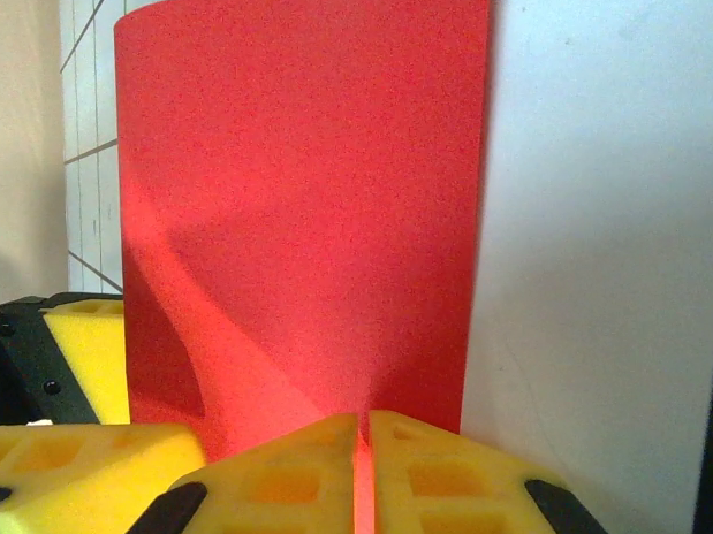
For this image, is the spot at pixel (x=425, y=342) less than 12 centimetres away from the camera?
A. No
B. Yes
B
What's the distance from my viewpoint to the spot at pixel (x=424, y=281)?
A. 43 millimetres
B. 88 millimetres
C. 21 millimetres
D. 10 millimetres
B
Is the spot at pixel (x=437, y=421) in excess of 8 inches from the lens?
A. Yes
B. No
B
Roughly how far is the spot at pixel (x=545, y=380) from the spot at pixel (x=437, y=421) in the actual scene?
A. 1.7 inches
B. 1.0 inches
B
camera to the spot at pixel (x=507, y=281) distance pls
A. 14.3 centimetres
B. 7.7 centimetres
B
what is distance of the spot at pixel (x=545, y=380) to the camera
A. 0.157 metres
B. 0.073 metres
B
